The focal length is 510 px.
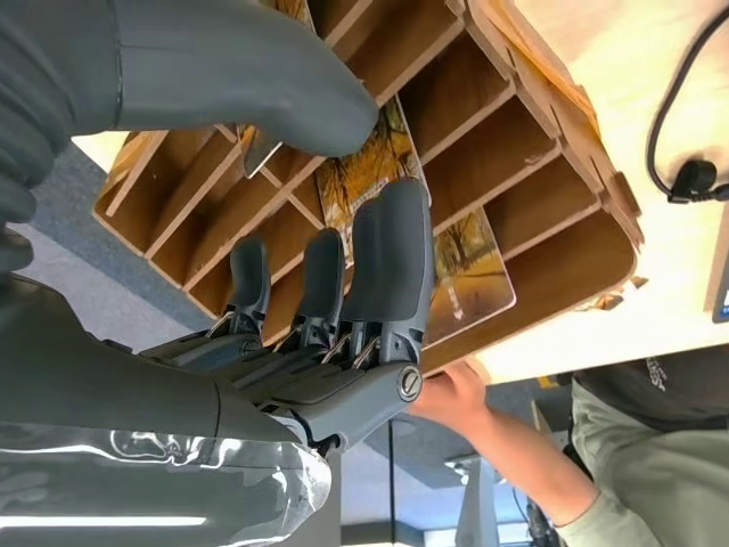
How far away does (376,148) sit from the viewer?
209 millimetres

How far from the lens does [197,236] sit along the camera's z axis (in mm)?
290

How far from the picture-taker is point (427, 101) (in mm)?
207

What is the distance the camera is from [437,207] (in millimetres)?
213

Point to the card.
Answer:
[474, 274]
